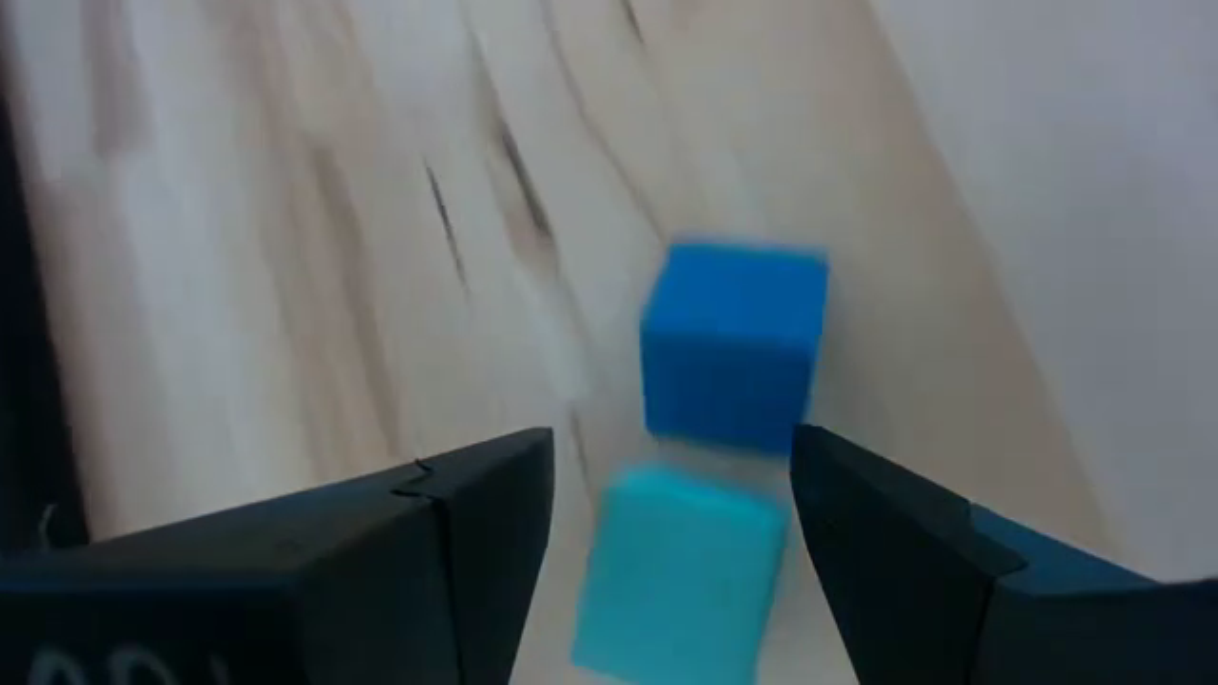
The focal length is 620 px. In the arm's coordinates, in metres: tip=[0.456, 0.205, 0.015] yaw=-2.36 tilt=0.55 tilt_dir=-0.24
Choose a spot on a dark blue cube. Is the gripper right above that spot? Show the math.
Dark blue cube: pixel (733, 343)
Going straight down, the gripper lands at: (689, 451)
Error right in the picture ≈ 0.012 m
Error up in the picture ≈ 0.019 m
Picture right, in the arm's axes = (cos(yaw), sin(yaw)) = (cos(-2.36), sin(-2.36)) = (-0.710, -0.704)
Picture up, in the arm's axes = (-sin(yaw), cos(yaw)) = (0.704, -0.710)
Move = error right × picture right + error up × picture up = 0.012 × (-0.710, -0.704) + 0.019 × (0.704, -0.710) = (0.005, -0.022) m
Target = tip + move = (0.456, 0.205) + (0.005, -0.022) = (0.461, 0.183) m
Length of the move = √(0.005² + (-0.022)²) = 0.023 m
Lined up (within 0.02 m)? 0.023 ≥ 0.02, so no
